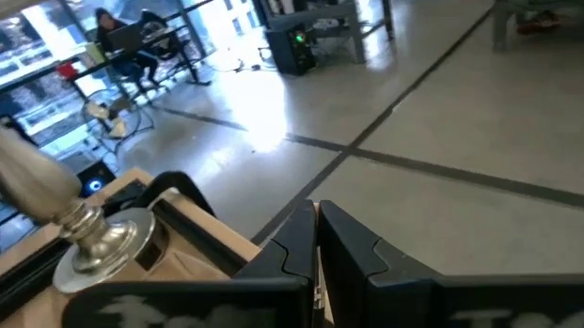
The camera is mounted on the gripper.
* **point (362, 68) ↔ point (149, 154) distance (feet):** 7.1
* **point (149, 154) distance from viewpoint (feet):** 9.5
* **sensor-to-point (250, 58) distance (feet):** 14.1
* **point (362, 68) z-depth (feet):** 9.4
